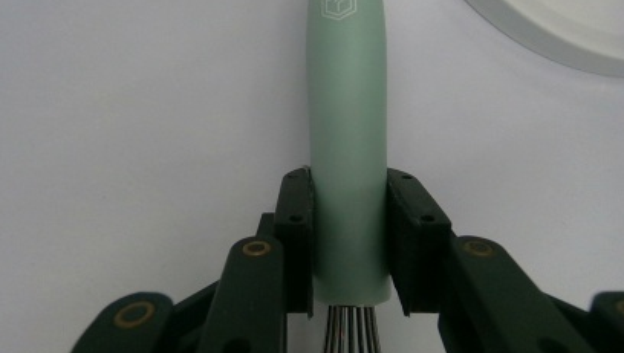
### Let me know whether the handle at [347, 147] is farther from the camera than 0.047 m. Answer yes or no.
Yes

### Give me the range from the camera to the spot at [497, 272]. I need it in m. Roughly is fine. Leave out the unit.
0.06

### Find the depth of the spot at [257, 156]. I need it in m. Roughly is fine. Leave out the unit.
0.12

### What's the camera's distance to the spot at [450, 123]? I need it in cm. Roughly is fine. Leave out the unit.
14

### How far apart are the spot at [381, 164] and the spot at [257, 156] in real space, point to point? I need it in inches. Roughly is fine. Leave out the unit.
2

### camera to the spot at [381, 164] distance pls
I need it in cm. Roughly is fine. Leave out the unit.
9

